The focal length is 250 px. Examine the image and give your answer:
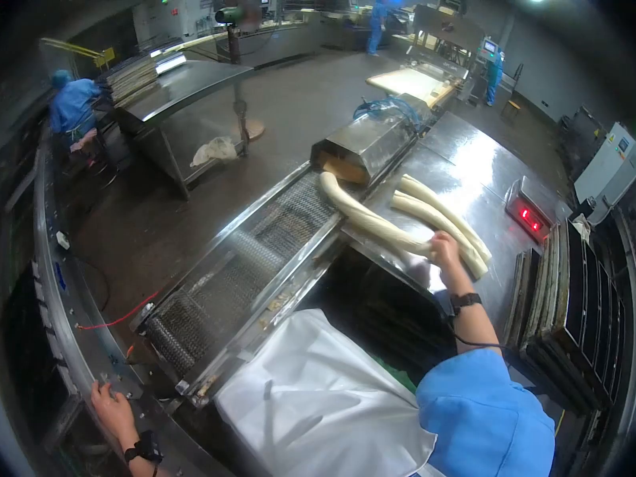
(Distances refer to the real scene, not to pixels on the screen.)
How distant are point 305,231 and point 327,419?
0.448 metres

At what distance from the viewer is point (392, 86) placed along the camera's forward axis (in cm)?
123.3

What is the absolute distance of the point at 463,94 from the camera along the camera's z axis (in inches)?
79.14

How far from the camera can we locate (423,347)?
0.634 meters

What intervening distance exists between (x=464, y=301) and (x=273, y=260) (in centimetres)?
43.2

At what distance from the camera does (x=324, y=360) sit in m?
0.541

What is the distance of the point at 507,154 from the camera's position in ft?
3.537

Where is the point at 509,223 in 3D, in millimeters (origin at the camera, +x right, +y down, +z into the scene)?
(753, -68, 742)

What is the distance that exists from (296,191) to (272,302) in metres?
0.341

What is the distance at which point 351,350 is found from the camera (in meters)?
0.517

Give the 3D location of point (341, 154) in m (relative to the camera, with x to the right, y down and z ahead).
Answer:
(0.071, -0.251, 0.704)

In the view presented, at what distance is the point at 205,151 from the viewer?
165.5 cm

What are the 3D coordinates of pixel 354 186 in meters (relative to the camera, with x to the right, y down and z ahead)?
(0.110, -0.154, 0.714)

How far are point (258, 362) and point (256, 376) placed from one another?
45mm

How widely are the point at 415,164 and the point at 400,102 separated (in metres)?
0.330

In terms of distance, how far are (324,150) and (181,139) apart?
1.634 metres

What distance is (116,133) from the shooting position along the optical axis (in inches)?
63.39

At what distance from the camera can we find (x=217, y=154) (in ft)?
5.426
